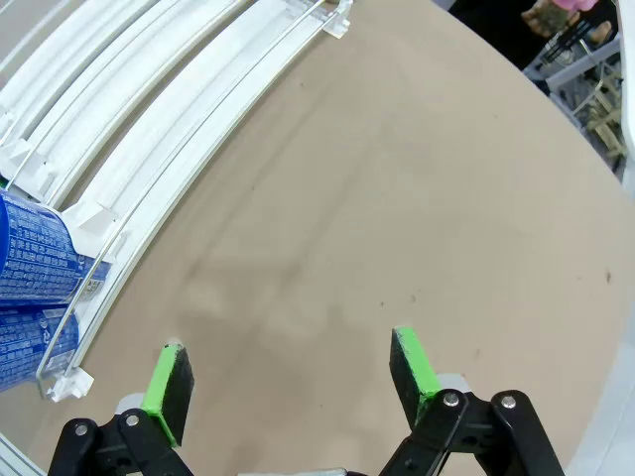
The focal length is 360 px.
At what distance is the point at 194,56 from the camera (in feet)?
0.831

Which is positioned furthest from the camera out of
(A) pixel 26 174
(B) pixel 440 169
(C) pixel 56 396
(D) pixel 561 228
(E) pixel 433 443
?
(D) pixel 561 228

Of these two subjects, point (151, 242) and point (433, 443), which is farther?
point (151, 242)

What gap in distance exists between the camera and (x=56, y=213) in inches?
6.07

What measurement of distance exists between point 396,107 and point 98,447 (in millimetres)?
307

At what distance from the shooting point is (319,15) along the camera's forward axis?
275 mm

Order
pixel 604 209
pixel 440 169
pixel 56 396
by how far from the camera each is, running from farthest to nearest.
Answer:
1. pixel 604 209
2. pixel 440 169
3. pixel 56 396

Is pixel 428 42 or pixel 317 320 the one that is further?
pixel 428 42

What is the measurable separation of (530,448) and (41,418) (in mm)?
306

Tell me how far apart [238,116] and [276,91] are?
4.1cm

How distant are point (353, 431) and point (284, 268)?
134mm

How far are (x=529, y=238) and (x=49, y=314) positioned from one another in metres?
0.385

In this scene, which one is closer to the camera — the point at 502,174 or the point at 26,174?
the point at 26,174

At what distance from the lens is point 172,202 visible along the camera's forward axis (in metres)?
0.233

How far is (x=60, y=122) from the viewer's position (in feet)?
0.719

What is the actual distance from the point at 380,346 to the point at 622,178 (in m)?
2.307

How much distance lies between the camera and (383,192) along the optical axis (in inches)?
10.91

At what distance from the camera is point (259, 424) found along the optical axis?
23.3 centimetres

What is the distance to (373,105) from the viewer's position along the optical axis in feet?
0.940

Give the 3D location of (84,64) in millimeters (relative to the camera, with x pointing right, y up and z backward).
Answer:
(-195, 151, -229)

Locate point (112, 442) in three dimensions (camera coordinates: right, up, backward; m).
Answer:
(-0.058, -0.056, -0.080)

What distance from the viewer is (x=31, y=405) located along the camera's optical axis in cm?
19.4

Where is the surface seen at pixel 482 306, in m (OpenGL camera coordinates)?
(0.141, -0.052, -0.285)
